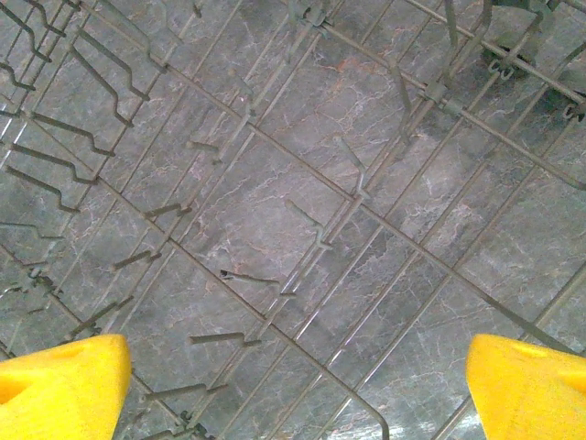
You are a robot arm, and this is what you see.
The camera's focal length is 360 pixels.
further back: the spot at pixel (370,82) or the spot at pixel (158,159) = The spot at pixel (158,159).
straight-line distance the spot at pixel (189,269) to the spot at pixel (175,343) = 6.8cm.
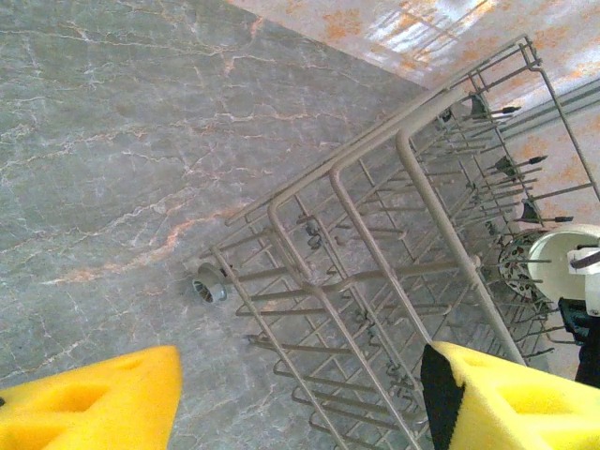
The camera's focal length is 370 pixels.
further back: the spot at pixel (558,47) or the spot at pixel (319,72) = The spot at pixel (558,47).
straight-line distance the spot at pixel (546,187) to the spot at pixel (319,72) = 53.9cm.
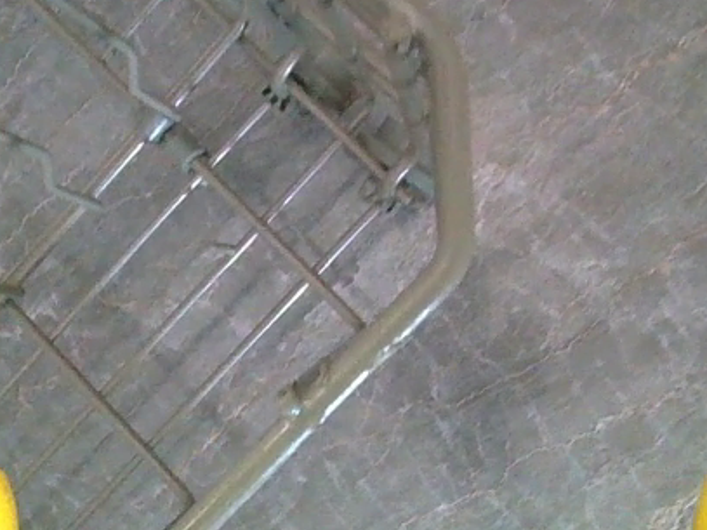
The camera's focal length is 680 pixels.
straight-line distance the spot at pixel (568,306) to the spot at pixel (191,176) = 16.0cm.
